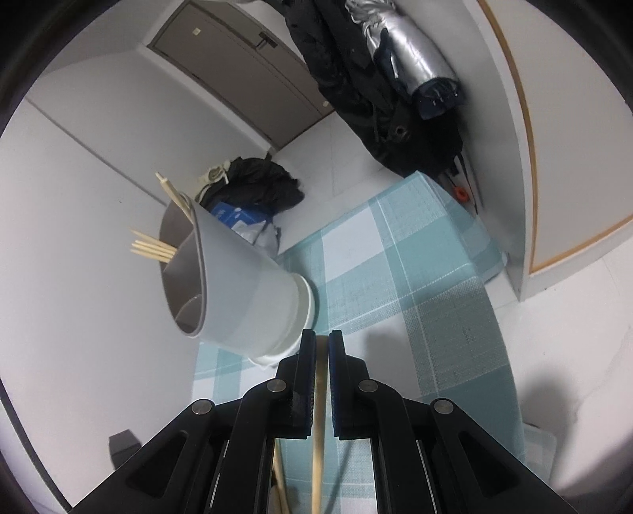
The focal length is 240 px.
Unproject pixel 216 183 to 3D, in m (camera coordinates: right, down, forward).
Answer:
(-0.589, -0.501, 1.186)

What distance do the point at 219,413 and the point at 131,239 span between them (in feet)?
4.187

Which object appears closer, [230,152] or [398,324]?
[398,324]

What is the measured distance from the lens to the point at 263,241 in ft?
3.911

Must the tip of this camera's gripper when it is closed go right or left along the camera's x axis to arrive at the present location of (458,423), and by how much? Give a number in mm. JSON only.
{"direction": "right", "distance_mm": 39}

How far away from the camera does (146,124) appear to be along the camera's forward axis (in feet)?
3.693

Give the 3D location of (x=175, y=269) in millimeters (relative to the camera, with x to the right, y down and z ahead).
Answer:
(-153, -5, 221)

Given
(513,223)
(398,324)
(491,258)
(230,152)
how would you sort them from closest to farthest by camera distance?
1. (398,324)
2. (513,223)
3. (491,258)
4. (230,152)

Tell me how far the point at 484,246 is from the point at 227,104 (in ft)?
8.261

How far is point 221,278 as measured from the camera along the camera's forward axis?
17.8 cm

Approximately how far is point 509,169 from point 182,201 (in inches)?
14.39

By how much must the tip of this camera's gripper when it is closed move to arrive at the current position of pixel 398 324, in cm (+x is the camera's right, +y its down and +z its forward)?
(5.9, 0.4, 5.6)

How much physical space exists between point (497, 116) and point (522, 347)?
47.9 centimetres

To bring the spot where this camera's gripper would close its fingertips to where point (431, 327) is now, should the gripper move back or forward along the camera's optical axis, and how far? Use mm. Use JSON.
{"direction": "forward", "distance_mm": 35}

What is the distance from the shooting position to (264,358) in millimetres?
239

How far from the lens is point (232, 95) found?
5.879 feet

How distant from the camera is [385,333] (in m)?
0.189

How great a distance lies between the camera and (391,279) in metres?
0.211

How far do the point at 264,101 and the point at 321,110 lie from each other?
56.5 centimetres

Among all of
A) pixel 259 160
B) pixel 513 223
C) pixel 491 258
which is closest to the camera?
pixel 513 223

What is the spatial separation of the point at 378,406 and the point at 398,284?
149 mm

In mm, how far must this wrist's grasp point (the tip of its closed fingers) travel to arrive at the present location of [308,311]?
113

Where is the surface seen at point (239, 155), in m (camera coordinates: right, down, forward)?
(-0.752, -1.067, 1.908)

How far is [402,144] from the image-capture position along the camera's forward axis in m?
0.314

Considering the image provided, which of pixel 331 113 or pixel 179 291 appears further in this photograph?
pixel 331 113

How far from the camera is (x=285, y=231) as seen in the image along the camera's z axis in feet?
4.274
